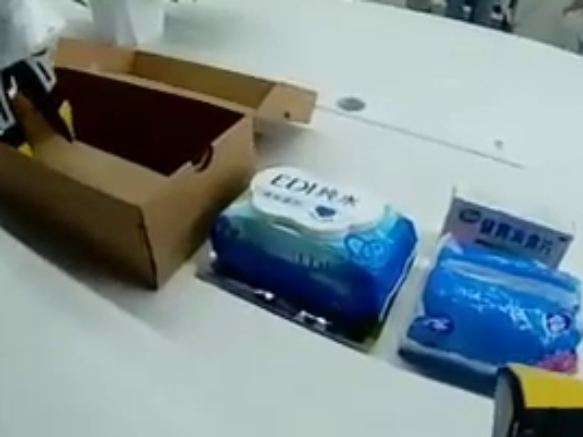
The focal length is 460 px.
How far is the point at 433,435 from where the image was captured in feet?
0.902

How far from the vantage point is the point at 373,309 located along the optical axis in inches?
12.77

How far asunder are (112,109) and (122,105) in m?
0.021

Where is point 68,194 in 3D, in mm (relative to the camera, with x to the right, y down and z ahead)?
(-180, -16, 342)

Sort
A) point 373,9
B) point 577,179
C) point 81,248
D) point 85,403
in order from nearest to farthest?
1. point 85,403
2. point 81,248
3. point 577,179
4. point 373,9

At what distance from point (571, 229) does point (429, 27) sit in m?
0.745

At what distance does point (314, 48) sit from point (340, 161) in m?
0.364

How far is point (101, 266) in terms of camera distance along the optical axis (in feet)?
1.231

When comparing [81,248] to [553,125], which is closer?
[81,248]

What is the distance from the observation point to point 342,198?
0.354 m

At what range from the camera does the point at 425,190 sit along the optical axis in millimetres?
480

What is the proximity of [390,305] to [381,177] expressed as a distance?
0.188 meters

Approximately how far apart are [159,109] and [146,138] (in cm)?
4.4

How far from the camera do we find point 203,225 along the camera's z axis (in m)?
0.392

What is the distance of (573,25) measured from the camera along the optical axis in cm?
216.5

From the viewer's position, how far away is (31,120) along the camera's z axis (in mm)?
487

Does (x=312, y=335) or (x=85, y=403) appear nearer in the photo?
(x=85, y=403)

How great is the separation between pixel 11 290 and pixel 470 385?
375 millimetres

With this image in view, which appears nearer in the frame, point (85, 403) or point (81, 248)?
point (85, 403)

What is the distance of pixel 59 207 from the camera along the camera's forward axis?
0.362 meters

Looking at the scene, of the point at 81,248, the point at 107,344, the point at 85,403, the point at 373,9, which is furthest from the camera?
the point at 373,9

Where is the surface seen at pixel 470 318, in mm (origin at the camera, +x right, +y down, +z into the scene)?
(122, 70, 291)

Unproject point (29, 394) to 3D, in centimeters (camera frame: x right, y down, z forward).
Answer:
(-18.1, 13.4, 27.3)
